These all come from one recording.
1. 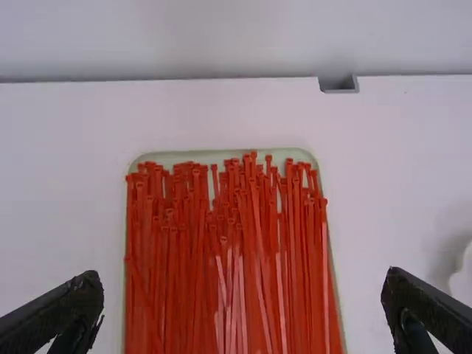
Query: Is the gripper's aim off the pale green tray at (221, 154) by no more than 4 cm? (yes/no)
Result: No
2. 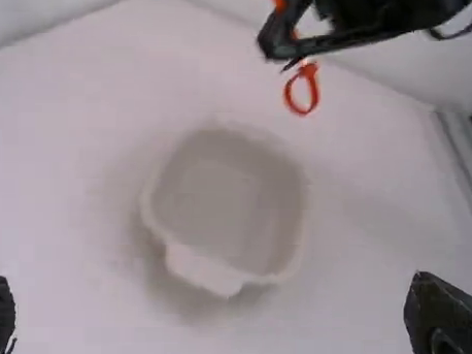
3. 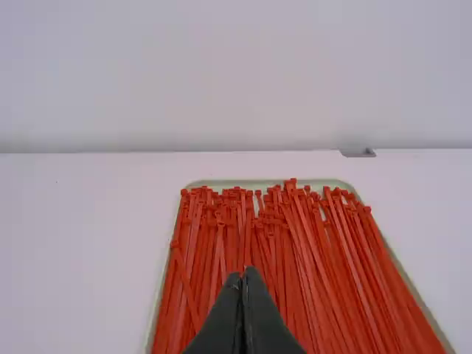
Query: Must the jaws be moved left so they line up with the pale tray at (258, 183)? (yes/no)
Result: No
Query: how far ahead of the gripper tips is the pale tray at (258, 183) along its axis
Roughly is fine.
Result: The forward offset of the pale tray at (258, 183) from the gripper's fingertips along the approach axis is 34 cm.
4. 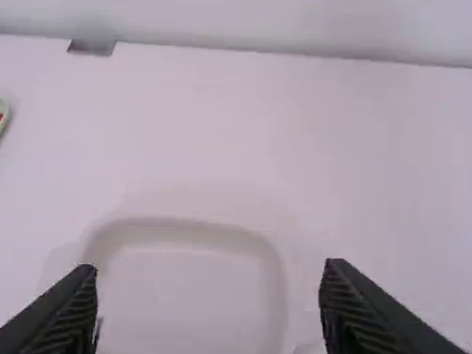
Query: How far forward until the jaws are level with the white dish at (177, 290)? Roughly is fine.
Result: The approach-axis offset between the TCP and the white dish at (177, 290) is 20 cm.
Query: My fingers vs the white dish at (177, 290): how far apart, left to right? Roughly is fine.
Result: Measured left/right from the fingertips, the white dish at (177, 290) sits 3 cm to the left.
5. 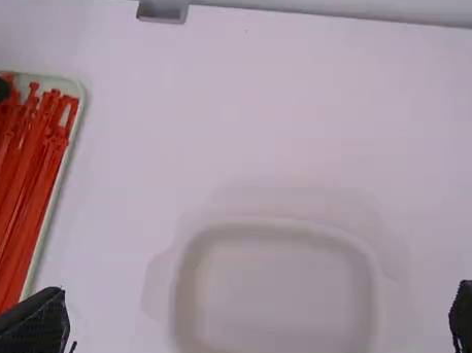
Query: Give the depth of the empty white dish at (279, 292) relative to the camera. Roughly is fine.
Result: The camera's distance to the empty white dish at (279, 292) comes out to 40 cm.
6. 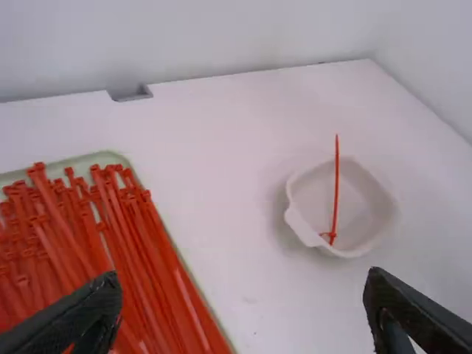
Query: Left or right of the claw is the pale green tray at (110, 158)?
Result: Relative to my fingers, the pale green tray at (110, 158) is on my left.
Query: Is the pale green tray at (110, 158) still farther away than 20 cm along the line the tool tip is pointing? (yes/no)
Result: Yes
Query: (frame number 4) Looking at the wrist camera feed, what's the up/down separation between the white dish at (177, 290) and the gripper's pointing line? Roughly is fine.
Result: In the tool frame, the white dish at (177, 290)'s up/down displacement from the approach line is 21 cm down.
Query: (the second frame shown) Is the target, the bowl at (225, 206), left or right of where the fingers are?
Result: Relative to my fingers, the bowl at (225, 206) is on my right.
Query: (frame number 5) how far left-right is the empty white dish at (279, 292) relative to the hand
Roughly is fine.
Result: Seen from the wrist camera, the empty white dish at (279, 292) is offset from the fingertips by 2 cm to the right.
